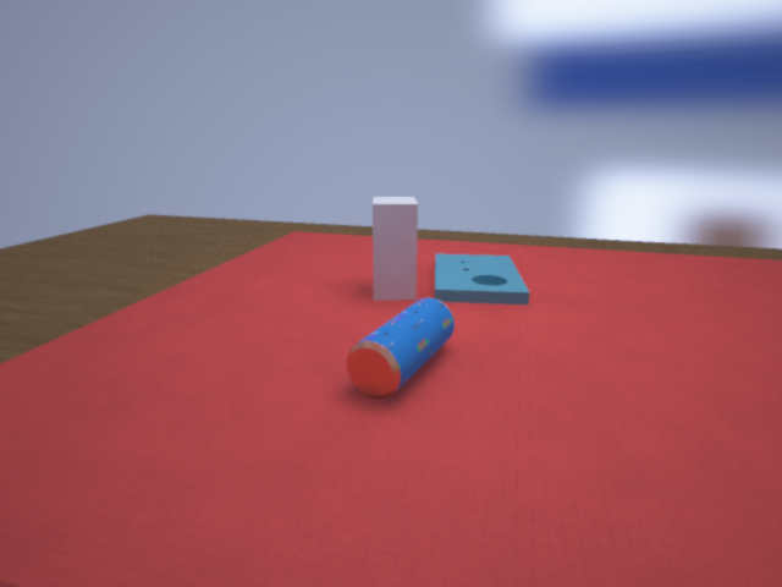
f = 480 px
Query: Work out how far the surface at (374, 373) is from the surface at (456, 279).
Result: About 31.6 centimeters.
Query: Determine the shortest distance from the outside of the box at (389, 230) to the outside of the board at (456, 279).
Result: About 2.5 centimeters.
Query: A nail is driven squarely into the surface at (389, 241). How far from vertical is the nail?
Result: About 90 deg.
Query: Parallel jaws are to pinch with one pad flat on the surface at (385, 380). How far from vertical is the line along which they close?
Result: About 90 deg.
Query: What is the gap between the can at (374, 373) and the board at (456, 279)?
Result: About 12.6 centimeters.
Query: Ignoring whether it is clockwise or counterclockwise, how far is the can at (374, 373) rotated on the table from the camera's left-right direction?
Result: About 62 deg.
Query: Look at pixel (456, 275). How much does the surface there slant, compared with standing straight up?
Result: About 90 deg.
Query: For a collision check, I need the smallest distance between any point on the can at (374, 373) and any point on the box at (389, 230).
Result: About 12.7 centimeters.
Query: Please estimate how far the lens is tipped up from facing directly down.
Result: About 71 deg.
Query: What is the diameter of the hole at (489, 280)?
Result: About 5.1 centimeters.
